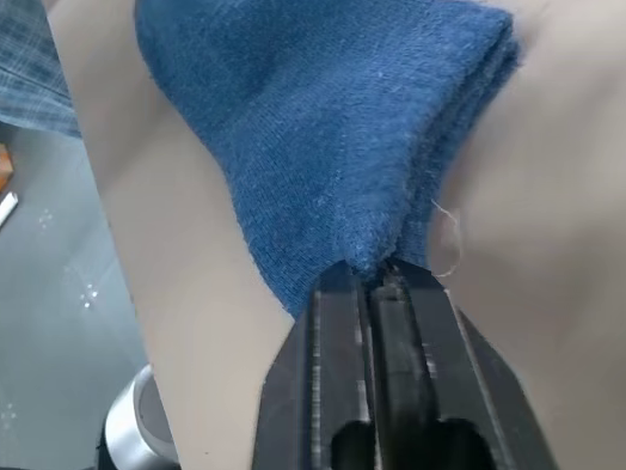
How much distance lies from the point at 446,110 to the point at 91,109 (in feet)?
0.663

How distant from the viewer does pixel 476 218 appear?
115 mm

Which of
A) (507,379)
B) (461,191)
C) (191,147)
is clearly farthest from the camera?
(191,147)

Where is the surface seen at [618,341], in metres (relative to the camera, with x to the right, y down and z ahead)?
(0.063, 0.022, 0.096)

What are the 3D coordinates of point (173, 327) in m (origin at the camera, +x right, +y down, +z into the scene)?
(-0.049, 0.033, 0.168)

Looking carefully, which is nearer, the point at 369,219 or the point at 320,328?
the point at 320,328

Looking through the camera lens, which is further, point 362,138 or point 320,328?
point 362,138

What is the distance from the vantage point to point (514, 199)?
4.43 inches

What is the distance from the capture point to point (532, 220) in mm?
109

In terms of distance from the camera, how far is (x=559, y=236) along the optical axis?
10.6 cm

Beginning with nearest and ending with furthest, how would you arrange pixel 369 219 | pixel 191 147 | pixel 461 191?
pixel 369 219 → pixel 461 191 → pixel 191 147

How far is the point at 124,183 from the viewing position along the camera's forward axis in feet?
0.684

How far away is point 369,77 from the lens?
11.9cm

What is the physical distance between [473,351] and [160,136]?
6.92 inches

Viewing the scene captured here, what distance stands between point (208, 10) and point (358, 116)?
8.6 cm

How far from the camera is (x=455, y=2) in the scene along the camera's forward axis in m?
0.117

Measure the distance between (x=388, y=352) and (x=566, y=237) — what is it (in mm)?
64

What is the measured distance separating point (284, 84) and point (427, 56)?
0.048m

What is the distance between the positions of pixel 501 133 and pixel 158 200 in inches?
5.31

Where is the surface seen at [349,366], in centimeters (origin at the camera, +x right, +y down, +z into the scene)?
(0.5, 1.7, 6.2)

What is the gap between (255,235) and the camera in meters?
0.123

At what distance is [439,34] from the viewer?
0.114 m

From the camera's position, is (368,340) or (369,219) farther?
(369,219)
